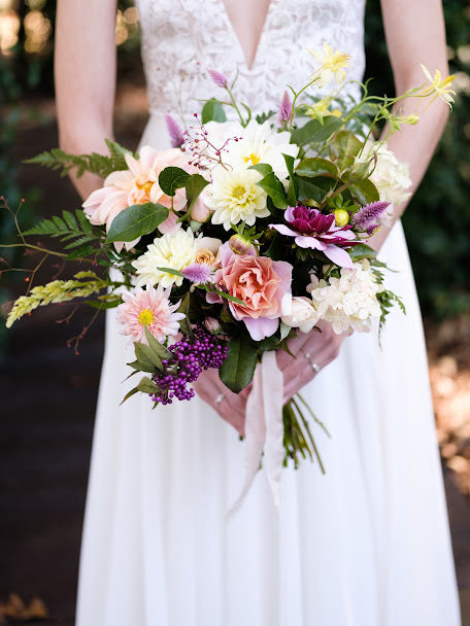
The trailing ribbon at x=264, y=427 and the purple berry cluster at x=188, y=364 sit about 0.2 m from each other.
